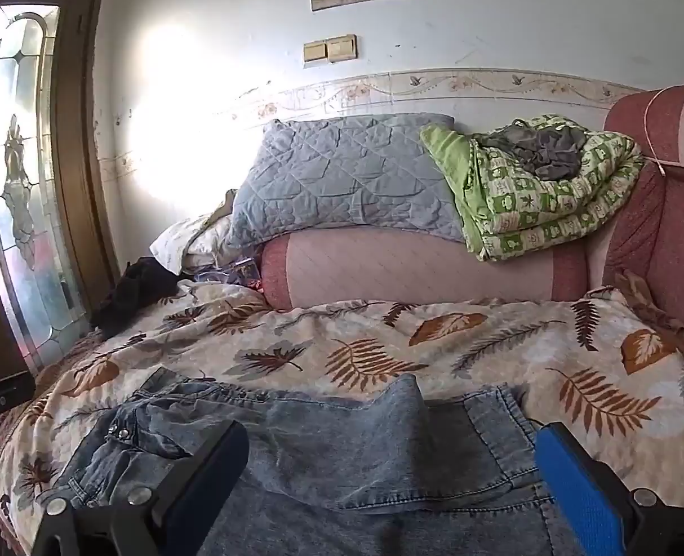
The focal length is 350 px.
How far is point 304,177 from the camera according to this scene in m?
0.81

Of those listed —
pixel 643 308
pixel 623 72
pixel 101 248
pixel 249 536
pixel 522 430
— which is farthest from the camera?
pixel 101 248

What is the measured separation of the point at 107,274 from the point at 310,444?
1325 millimetres

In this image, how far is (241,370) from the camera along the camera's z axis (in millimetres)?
569

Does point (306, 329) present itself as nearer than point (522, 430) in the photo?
No

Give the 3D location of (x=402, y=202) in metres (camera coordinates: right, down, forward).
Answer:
(0.125, -0.163, 0.721)

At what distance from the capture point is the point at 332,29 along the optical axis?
0.89m

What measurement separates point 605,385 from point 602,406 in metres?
0.05

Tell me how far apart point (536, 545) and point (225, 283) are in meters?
0.88

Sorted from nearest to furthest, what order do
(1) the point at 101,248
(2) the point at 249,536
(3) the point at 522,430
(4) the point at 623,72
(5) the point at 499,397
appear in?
(2) the point at 249,536 < (3) the point at 522,430 < (5) the point at 499,397 < (4) the point at 623,72 < (1) the point at 101,248

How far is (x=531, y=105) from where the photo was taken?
2.634ft

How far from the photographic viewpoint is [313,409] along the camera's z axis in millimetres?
448

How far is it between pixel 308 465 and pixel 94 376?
52.5 centimetres

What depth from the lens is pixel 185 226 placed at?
0.95m

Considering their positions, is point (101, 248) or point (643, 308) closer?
point (643, 308)

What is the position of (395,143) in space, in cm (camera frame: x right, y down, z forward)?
(12.1, -33.1, 79.4)

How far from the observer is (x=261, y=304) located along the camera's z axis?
855 millimetres

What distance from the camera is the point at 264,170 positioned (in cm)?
86.1

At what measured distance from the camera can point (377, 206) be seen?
74.1cm

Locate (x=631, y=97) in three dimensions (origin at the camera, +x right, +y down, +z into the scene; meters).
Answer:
(0.749, -0.540, 0.600)

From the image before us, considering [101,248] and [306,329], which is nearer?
[306,329]

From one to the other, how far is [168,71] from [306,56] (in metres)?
0.59

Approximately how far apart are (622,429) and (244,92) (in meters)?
1.28
